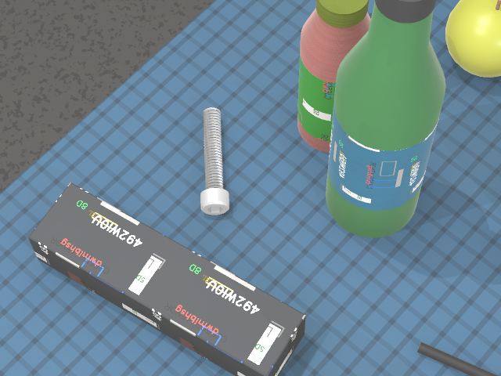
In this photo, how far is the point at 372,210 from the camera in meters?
0.690

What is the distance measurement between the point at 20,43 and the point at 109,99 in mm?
838

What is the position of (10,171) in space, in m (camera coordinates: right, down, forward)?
(-0.315, -0.021, 1.479)

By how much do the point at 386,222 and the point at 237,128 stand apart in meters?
0.127

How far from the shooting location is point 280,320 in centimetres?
66.3

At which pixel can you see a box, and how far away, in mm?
[167, 285], 675 mm

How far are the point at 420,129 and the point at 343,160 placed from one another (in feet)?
0.202

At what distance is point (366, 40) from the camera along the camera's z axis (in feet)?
1.911

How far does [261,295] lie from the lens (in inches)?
26.40

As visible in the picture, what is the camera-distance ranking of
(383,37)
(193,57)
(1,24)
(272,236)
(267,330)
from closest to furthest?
(383,37)
(267,330)
(272,236)
(193,57)
(1,24)

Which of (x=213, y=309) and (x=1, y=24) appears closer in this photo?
(x=213, y=309)

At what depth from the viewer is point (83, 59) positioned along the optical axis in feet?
5.110

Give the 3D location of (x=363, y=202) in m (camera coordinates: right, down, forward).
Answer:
(0.069, 0.009, 0.683)

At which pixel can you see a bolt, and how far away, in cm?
(213,167), 73.6 cm

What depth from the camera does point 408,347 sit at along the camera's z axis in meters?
0.691

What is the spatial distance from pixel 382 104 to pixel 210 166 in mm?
174

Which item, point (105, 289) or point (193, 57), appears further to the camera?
point (193, 57)

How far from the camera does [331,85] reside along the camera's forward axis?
2.235 ft

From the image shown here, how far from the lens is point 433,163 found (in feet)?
2.459
